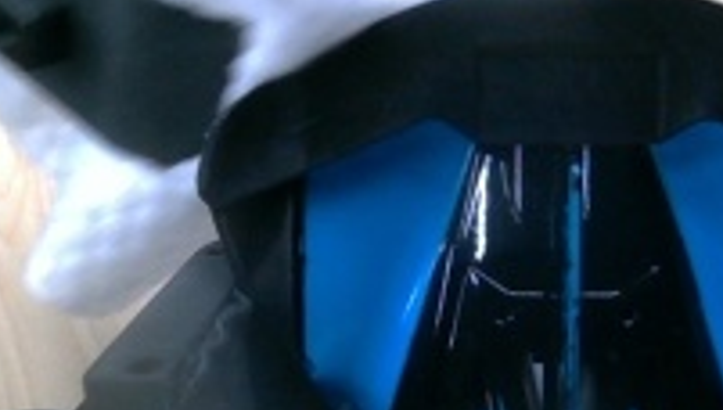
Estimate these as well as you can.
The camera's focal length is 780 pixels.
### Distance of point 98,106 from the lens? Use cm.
9.3

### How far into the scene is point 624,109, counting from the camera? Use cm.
6.9

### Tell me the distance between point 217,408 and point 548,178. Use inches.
1.5

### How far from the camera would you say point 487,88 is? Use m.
0.071

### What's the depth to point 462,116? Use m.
0.072

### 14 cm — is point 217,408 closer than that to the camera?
yes

